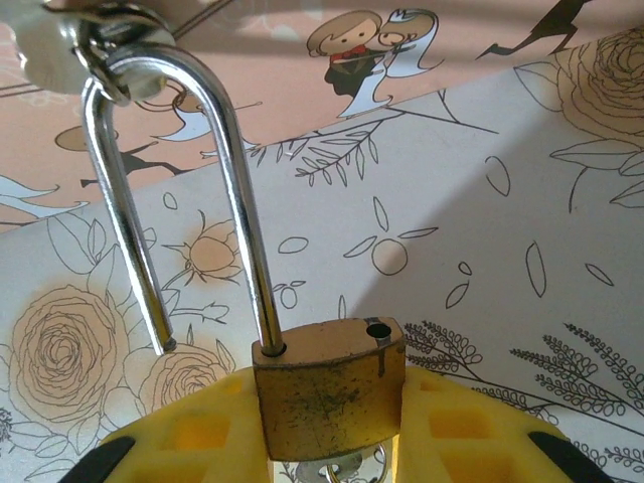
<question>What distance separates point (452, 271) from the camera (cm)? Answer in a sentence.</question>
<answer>Point (452, 271) has a depth from the camera of 9.8 cm.</answer>
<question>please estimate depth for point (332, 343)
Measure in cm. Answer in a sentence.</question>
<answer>From the viewpoint of this photo, point (332, 343) is 8.0 cm away.</answer>
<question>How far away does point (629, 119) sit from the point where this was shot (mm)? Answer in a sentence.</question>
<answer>Point (629, 119) is at a depth of 94 mm.</answer>
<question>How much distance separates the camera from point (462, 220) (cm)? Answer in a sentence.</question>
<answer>The estimated depth of point (462, 220) from the camera is 9.9 cm.</answer>
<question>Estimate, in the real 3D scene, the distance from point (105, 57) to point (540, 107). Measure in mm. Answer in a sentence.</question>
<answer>Measured in 3D, the distance from point (105, 57) to point (540, 107) is 97 mm.</answer>
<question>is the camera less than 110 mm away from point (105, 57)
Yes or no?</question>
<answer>yes</answer>
